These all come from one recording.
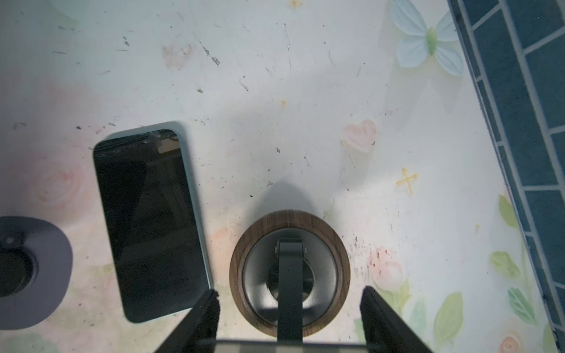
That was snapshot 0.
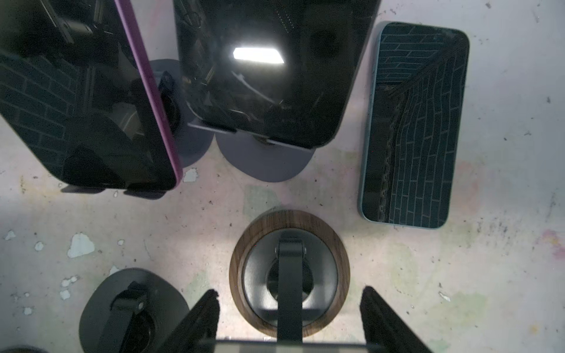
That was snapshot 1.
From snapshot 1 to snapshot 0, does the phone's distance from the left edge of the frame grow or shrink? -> shrink
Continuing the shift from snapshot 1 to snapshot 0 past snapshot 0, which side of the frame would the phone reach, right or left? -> left
